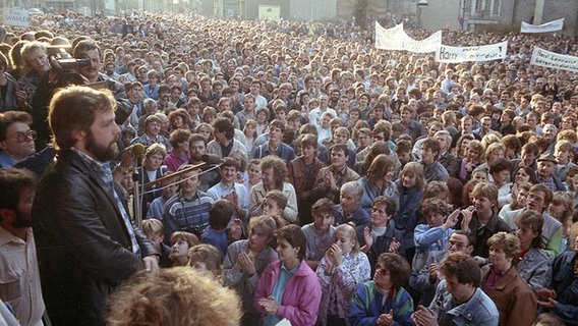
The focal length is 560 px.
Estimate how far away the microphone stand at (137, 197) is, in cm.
307.6
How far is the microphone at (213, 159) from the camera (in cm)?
363.8
